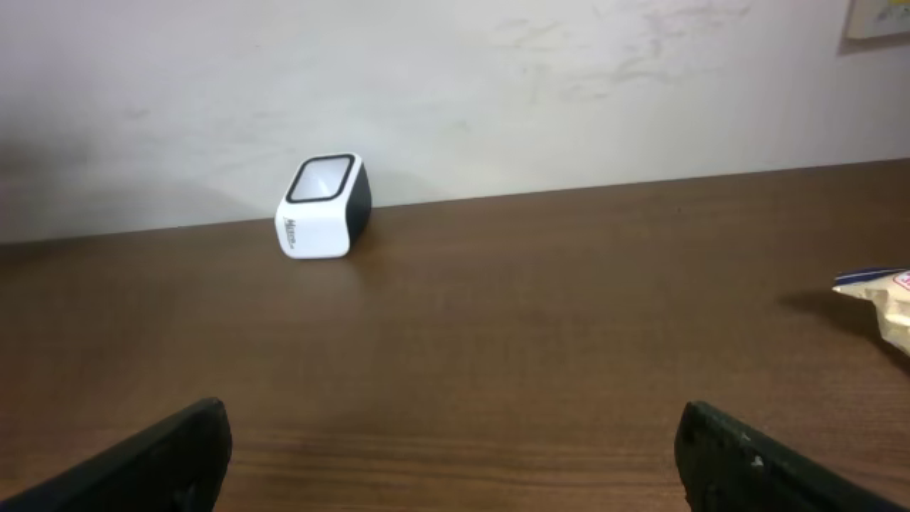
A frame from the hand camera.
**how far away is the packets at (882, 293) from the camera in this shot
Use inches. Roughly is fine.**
12 inches.

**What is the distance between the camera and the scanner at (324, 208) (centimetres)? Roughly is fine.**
52 centimetres.

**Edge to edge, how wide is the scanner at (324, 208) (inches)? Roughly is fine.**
5 inches.

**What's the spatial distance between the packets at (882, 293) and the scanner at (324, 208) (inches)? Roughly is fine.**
19 inches.

